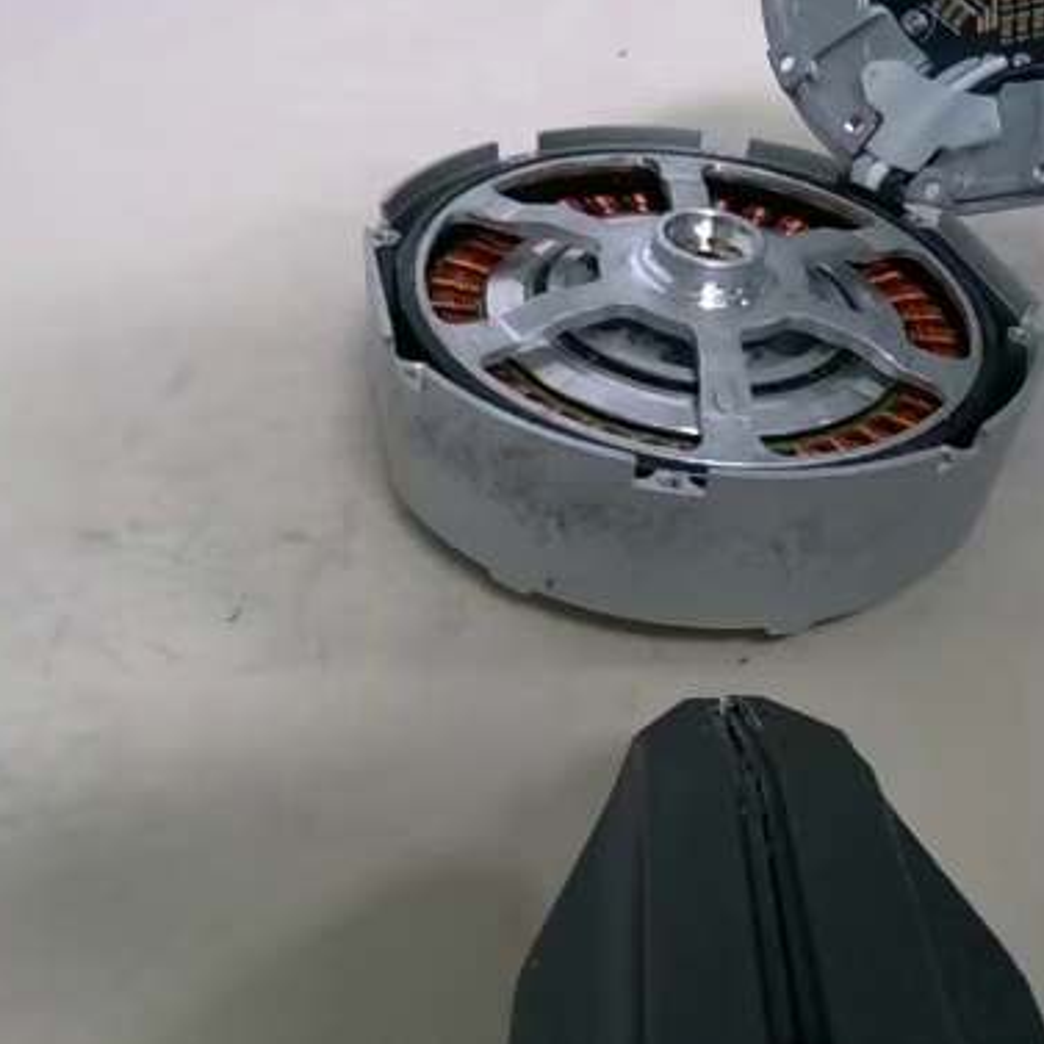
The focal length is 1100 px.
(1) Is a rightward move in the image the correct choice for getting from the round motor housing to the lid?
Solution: Yes.
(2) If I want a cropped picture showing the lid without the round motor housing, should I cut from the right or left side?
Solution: Left.
